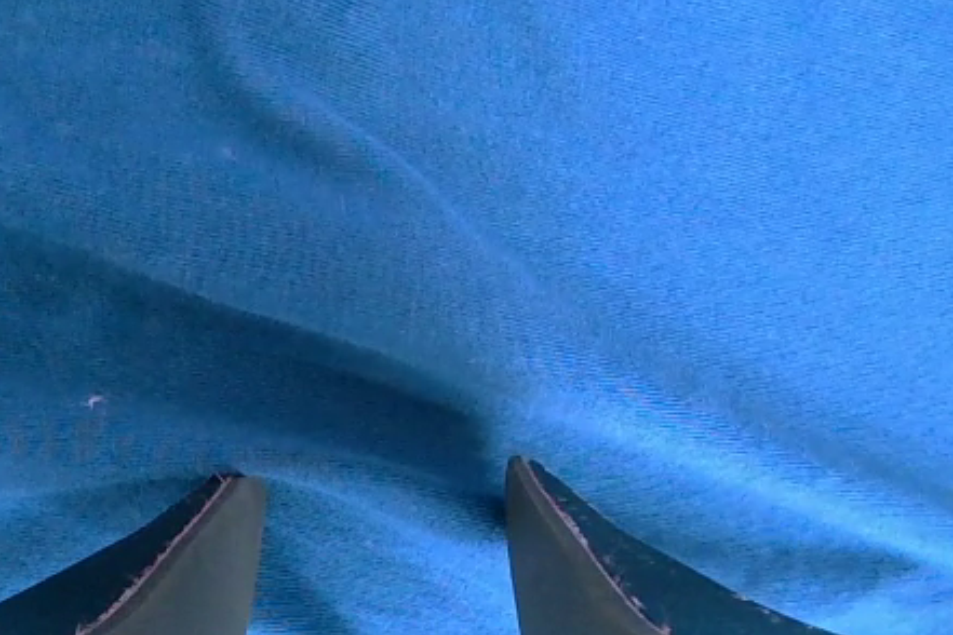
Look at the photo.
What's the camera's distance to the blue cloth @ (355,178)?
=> About 140 millimetres.
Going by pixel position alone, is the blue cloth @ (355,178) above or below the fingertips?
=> Above.
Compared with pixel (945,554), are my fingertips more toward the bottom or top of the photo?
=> Top.
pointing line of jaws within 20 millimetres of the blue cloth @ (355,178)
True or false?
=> False.
